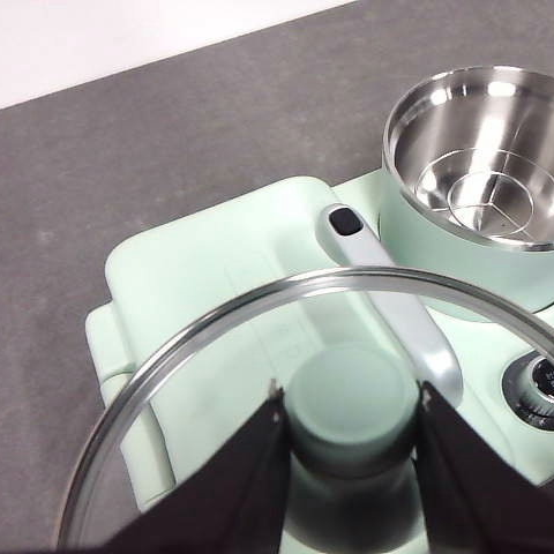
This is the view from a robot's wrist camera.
Query: Before I do anything, I need to know how wide the small mint-green knob at <352, 397> is. Give it in millimetres.
Result: 26 mm
Query: Give the depth of the small mint-green knob at <352, 397> relative to the camera. Give it in millimetres.
Result: 110 mm
